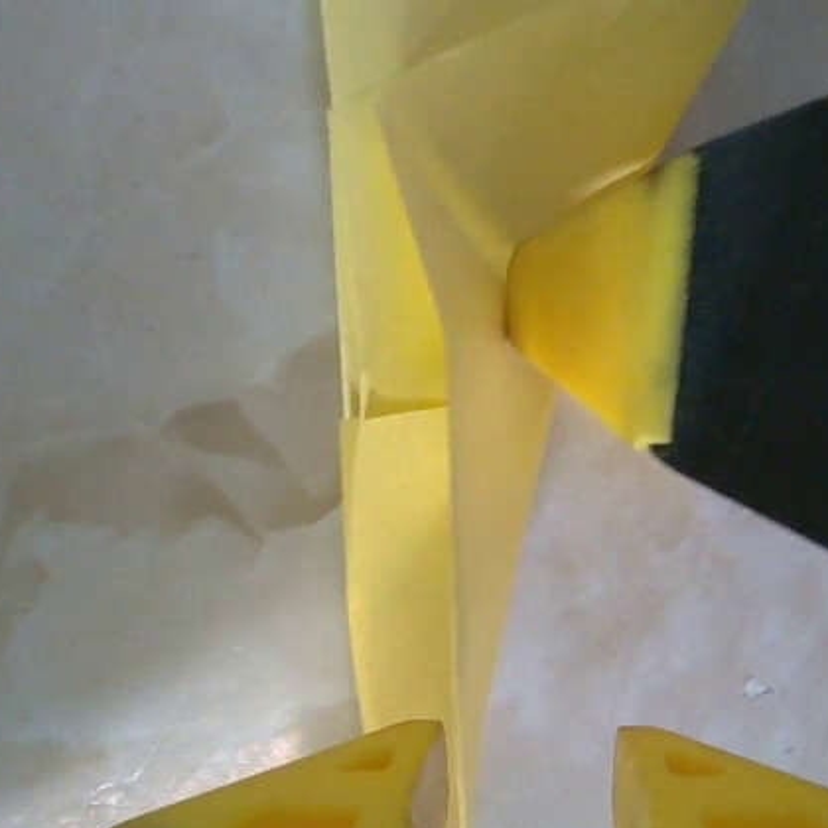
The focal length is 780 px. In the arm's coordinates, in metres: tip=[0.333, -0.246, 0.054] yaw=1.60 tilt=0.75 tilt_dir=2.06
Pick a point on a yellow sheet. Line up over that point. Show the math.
Yellow sheet: at (483, 113)
Spot straight below the gripper: (375, 666)
Error right in the picture ≈ 0.020 m
Error up in the picture ≈ 0.086 m
Picture right, in the arm's axes = (cos(yaw), sin(yaw)) = (cos(1.60), sin(1.60)) = (-0.029, 1.000)
Picture up, in the arm's axes = (-sin(yaw), cos(yaw)) = (-1.000, -0.029)
Move = error right × picture right + error up × picture up = 0.020 × (-0.029, 1.000) + 0.086 × (-1.000, -0.029) = (-0.087, 0.018) m
New position = tip + move = (0.333, -0.246) + (-0.087, 0.018) = (0.246, -0.228) m
Distance to move = √((-0.087)² + 0.018²) = 0.089 m
Already lined up (within 0.02 m)? 0.089 ≥ 0.02, so no
